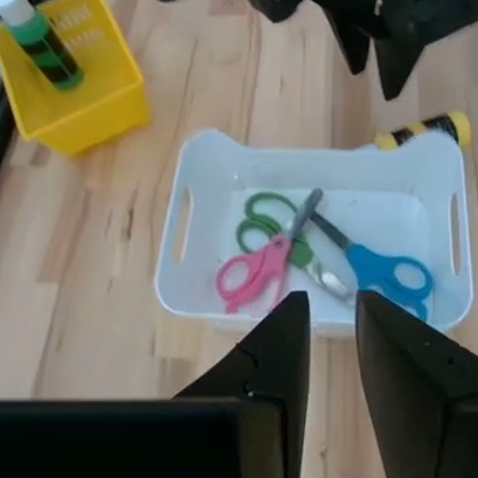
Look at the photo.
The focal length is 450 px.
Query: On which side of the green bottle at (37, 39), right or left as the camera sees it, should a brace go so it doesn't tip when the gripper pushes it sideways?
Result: Left
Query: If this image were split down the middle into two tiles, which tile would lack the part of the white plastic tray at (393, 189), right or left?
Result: Left
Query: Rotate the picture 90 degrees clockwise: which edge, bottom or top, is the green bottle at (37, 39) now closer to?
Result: Top
